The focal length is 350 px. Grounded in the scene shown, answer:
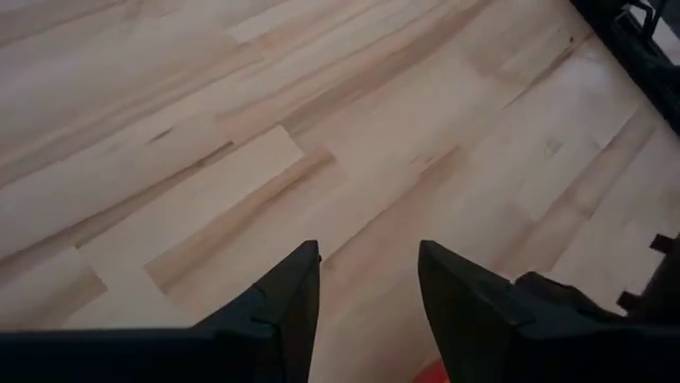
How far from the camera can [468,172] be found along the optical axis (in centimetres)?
40.8

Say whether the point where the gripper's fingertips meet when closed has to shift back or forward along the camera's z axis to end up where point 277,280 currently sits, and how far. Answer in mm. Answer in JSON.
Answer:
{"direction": "back", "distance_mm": 35}

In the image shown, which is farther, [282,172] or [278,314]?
[282,172]

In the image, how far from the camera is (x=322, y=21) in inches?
15.73

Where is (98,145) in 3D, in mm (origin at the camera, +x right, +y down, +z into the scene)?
(-214, -43, 298)

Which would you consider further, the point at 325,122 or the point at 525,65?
the point at 525,65

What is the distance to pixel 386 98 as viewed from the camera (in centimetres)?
40.0

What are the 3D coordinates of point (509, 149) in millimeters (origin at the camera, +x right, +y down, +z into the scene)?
(213, -58, 437)

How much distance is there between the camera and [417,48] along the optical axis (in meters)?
0.432

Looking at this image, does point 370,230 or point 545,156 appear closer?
point 370,230

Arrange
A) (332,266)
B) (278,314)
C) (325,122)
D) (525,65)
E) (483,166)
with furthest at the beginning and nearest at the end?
1. (525,65)
2. (483,166)
3. (325,122)
4. (332,266)
5. (278,314)

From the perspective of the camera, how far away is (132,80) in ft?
1.049

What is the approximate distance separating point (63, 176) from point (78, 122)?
0.161 ft

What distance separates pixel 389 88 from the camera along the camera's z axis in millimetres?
404

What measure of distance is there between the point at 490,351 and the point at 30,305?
331 mm

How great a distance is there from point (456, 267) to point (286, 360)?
45 mm

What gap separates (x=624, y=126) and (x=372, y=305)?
1.604ft

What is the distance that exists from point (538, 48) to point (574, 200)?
9.07 inches

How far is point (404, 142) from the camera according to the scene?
39.2 centimetres

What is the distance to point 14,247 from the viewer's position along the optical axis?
26.3cm

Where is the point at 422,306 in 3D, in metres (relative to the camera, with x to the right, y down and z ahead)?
(0.081, 0.114, 0.350)

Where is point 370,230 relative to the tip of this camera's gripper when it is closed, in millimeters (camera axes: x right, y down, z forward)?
(18, 17, 244)

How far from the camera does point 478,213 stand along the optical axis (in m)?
0.399

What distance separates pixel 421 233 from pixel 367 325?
0.111m

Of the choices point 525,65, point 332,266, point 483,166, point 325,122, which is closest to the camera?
point 332,266

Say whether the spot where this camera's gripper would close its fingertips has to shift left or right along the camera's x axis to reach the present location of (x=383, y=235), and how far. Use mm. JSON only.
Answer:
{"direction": "right", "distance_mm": 32}

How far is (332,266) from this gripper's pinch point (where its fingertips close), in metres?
0.230
